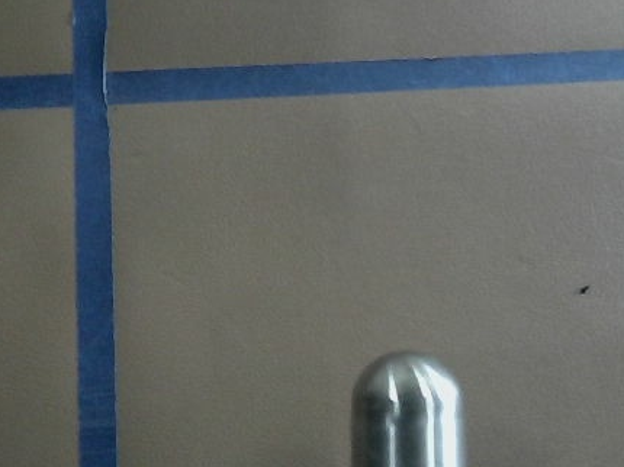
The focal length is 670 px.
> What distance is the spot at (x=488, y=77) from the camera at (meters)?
0.197 m
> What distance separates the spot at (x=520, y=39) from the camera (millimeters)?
199 mm
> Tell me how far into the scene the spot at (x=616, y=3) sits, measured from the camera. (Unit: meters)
0.201 m
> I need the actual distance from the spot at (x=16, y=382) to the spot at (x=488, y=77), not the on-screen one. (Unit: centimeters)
15.6 cm
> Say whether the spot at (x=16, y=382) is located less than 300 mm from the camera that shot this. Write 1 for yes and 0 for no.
1
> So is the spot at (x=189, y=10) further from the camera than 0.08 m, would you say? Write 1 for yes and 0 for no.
1
